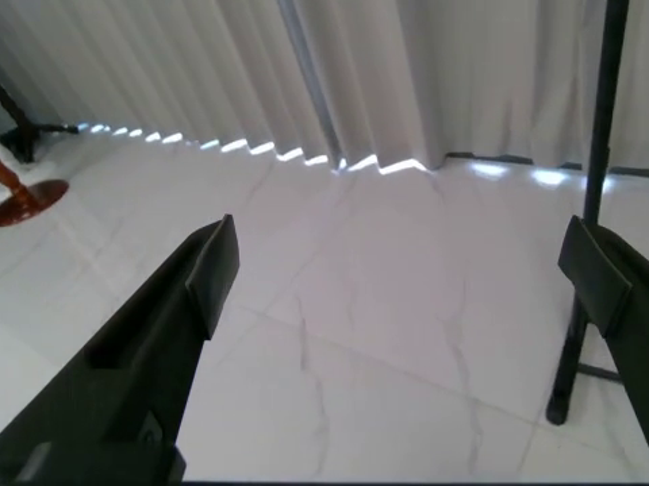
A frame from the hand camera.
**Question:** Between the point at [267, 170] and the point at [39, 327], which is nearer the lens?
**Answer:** point at [39, 327]

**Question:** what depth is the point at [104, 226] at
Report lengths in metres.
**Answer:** 1.99

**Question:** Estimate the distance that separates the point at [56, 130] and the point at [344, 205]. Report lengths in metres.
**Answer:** 2.58

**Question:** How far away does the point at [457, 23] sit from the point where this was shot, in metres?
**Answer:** 1.31

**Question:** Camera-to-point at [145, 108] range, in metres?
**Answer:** 2.41

